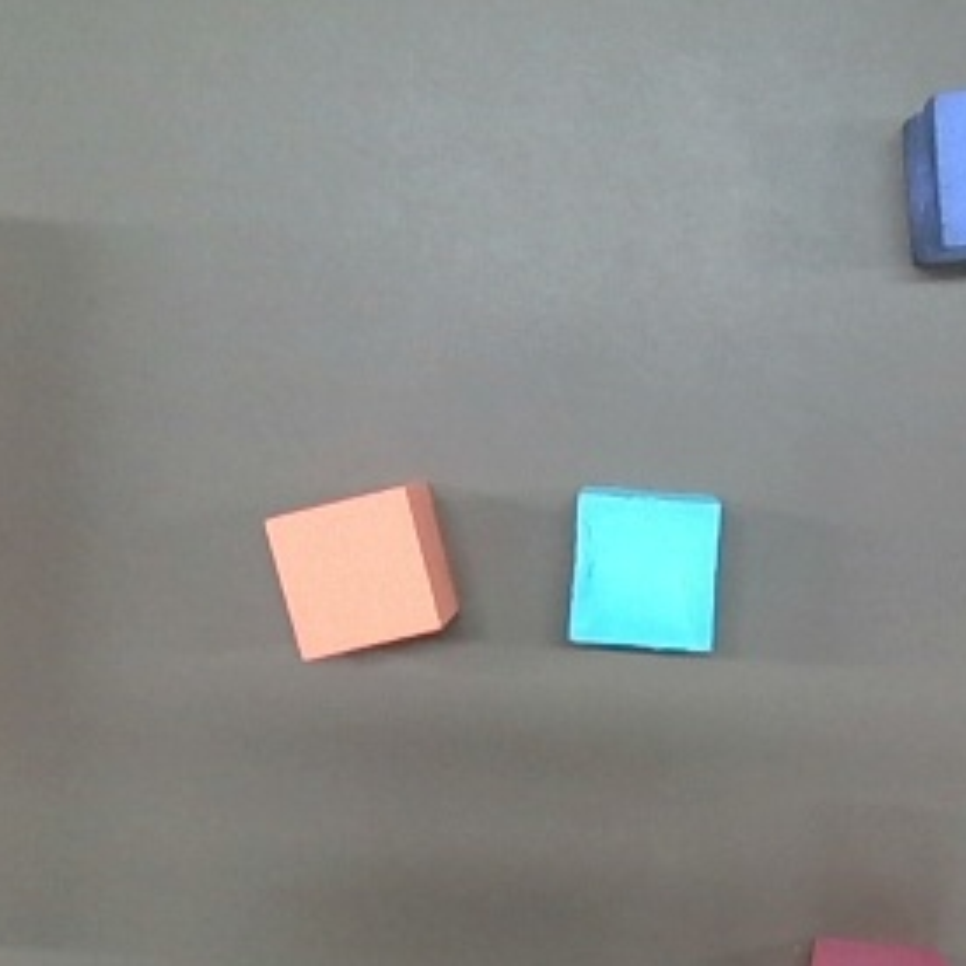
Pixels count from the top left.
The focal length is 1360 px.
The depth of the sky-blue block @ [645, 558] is 54.5 cm.
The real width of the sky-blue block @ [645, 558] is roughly 5.6 cm.
